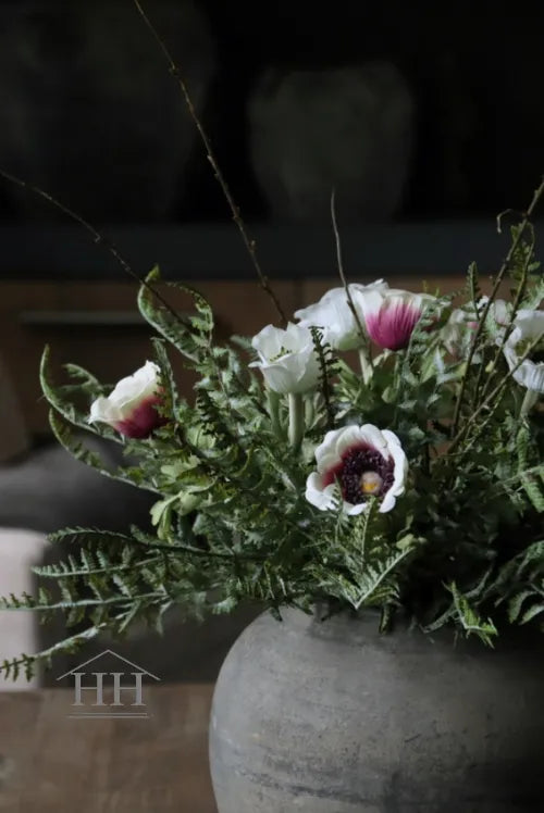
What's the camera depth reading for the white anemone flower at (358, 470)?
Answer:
Approx. 1.42 m
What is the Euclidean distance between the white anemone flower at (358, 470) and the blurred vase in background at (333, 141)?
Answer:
Approx. 3.05 m
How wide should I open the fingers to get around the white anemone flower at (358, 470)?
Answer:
Approx. 0.07 m
